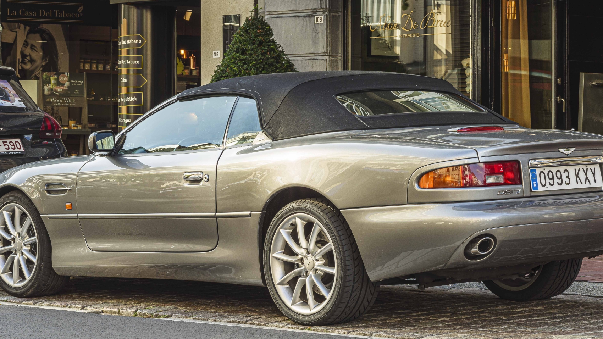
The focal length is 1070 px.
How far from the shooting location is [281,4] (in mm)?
15100

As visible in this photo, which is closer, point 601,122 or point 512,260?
point 512,260

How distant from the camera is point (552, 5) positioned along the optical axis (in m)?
13.1

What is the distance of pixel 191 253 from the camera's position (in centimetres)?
651

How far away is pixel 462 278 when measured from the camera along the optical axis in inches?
227

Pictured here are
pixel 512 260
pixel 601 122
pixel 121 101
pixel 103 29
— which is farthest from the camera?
pixel 103 29

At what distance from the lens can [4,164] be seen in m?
8.79

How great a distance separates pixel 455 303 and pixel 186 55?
1224 centimetres

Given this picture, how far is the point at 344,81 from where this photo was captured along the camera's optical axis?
652 centimetres

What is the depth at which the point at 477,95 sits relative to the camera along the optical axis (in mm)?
13457

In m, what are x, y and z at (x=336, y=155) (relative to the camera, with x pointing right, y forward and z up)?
(0.19, 5.80, 0.08)

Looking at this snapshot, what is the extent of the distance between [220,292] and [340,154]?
2.22m

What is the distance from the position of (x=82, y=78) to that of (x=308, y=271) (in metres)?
16.5

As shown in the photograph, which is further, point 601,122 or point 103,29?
point 103,29

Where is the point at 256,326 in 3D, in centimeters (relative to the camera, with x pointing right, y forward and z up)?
(-26, 615, -90)

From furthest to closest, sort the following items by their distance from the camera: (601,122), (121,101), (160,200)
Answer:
(121,101) > (601,122) > (160,200)

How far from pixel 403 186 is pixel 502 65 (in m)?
8.26

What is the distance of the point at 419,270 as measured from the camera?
553 cm

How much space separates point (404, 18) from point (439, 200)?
898 centimetres

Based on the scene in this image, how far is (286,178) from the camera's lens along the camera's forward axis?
235 inches

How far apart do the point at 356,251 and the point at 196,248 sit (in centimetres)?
118

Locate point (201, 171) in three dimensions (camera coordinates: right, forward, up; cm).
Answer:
(-60, 644, -1)

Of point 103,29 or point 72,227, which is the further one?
point 103,29
